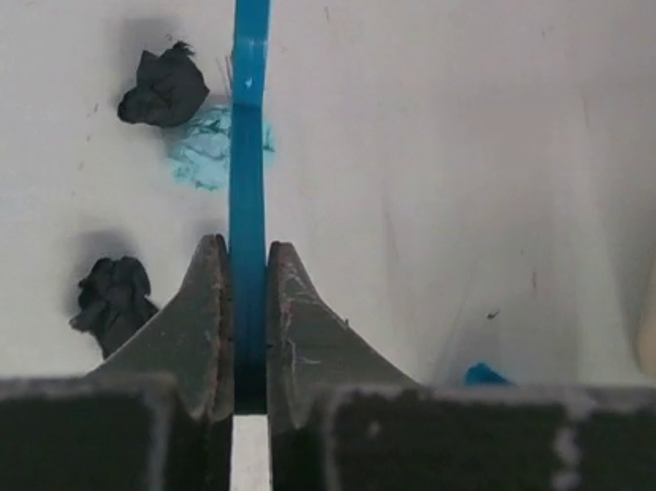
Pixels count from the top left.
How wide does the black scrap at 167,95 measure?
3.8 cm

